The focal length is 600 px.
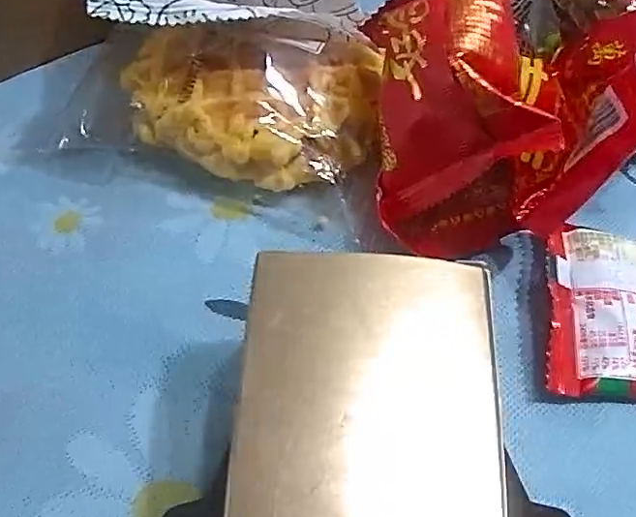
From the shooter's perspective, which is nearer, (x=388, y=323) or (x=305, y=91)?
(x=388, y=323)

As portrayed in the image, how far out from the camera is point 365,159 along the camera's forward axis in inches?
6.76

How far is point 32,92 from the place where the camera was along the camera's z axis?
0.658ft

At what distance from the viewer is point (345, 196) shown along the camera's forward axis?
0.173 m

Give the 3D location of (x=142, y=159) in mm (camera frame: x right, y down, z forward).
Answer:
(-55, -31, 178)

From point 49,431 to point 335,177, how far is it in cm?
10.3

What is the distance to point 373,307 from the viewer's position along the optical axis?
0.341ft

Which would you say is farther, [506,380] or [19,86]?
[19,86]

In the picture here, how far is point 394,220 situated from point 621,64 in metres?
0.090

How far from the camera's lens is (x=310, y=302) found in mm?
104

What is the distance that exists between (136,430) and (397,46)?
114mm

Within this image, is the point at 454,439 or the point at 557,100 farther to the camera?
the point at 557,100

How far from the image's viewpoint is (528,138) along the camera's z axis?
0.132m

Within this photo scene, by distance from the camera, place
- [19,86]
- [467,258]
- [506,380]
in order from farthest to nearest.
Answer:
[19,86] > [467,258] > [506,380]

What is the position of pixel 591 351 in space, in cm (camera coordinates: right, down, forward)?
(7.0, 2.3, 13.9)

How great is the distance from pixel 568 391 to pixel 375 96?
0.331 ft

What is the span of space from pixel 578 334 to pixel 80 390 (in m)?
0.124

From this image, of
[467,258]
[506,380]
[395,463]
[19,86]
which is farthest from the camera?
[19,86]

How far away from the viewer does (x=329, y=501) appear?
0.279ft

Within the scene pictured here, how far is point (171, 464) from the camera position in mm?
121

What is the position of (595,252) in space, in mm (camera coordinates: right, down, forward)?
(80, -3, 159)

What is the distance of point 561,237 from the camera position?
0.162 meters
